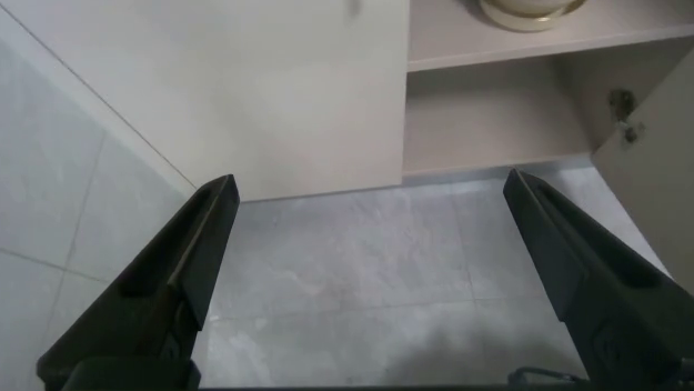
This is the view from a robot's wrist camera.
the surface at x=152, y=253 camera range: 86 mm
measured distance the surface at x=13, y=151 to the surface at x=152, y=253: 408 mm
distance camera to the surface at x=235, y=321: 734 mm
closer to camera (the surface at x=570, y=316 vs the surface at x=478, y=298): the surface at x=570, y=316
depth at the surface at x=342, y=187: 661 mm
